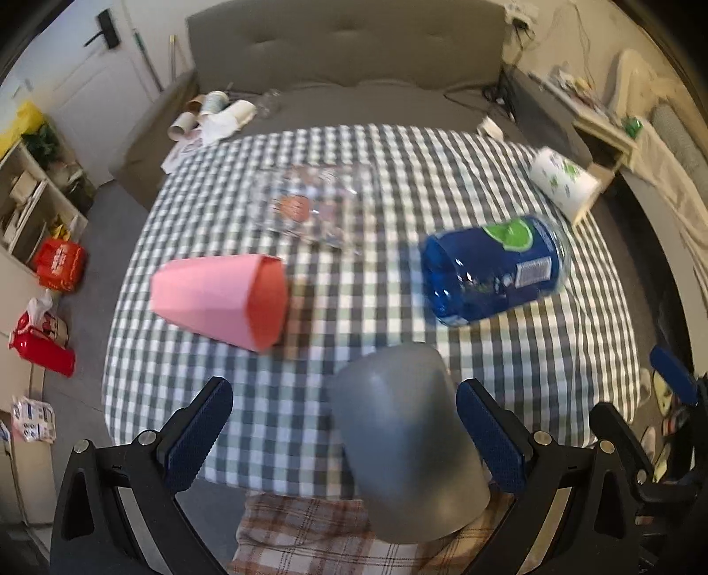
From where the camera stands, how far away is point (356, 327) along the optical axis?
0.670 ft

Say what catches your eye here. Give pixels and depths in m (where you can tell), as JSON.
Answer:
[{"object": "white paper cup", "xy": [564, 184]}, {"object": "blue cup", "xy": [491, 270], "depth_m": 0.147}, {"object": "clear cup", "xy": [310, 208]}, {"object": "pink cup", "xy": [221, 301], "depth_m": 0.153}, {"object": "grey cup", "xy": [409, 442], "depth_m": 0.116}, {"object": "checked table", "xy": [398, 177], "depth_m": 0.262}]

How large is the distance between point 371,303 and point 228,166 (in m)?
0.254

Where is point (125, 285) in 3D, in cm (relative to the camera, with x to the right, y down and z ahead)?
(-24.3, -2.0, 23.2)

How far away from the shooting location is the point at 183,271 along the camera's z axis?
16.8 centimetres

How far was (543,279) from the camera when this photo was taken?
0.153m

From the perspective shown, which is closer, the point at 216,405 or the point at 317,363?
the point at 216,405

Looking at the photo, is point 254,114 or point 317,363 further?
point 254,114

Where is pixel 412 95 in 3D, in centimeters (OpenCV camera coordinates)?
(23.3, -70.4, 70.4)

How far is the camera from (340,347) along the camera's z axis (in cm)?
19.9

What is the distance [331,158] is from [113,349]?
0.318m

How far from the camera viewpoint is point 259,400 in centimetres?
18.5

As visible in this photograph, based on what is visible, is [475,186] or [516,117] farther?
[516,117]

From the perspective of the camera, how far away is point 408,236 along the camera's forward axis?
0.766 feet

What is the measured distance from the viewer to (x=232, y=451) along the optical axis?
17.0cm

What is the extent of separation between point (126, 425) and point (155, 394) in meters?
0.053

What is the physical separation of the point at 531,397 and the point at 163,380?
0.308 meters

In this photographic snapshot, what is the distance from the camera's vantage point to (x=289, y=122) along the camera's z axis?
2.143 ft
